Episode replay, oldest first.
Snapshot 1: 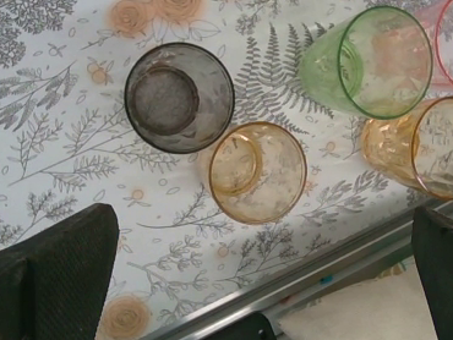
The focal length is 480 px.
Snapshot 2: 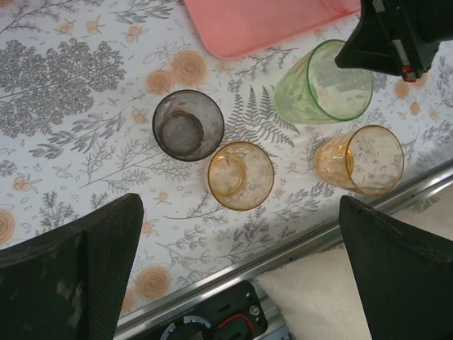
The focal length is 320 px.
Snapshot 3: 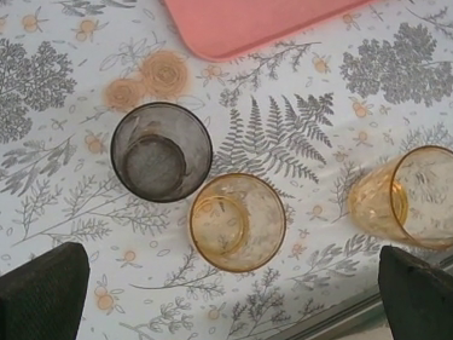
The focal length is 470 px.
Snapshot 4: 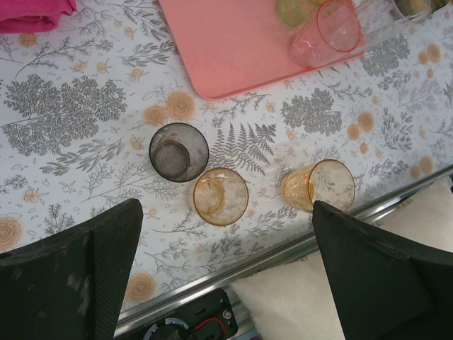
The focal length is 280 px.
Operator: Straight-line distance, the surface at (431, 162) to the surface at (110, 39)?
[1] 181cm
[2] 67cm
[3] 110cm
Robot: 2
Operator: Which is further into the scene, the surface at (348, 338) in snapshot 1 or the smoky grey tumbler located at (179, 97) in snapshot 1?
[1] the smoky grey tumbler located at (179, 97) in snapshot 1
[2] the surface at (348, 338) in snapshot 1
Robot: 1
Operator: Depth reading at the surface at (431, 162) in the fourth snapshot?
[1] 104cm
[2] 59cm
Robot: 2
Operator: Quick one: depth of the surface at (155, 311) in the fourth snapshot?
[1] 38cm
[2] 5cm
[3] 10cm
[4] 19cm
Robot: 1
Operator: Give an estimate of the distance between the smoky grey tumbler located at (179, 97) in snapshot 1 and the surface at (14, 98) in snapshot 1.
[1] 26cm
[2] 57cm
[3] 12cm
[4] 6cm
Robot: 3
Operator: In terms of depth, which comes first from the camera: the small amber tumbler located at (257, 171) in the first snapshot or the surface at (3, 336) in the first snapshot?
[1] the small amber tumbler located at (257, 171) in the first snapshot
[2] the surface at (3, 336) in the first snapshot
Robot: 2
